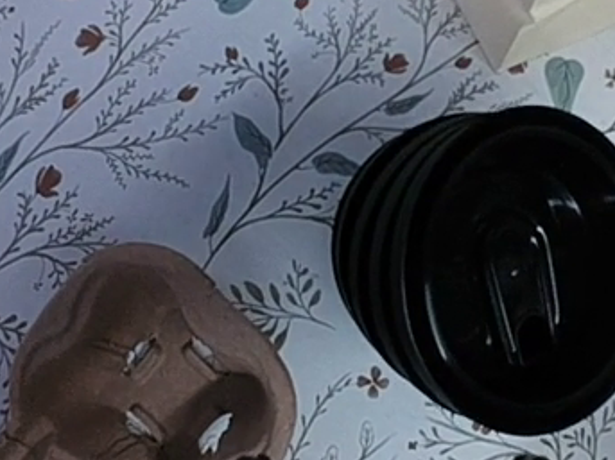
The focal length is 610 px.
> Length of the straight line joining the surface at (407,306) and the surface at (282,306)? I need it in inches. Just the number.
4.7
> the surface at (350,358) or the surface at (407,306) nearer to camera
surface at (407,306)
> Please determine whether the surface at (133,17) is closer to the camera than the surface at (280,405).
no
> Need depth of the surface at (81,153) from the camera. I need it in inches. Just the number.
10.9
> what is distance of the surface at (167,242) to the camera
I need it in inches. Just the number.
10.5
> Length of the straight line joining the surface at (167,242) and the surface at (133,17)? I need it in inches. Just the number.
4.5
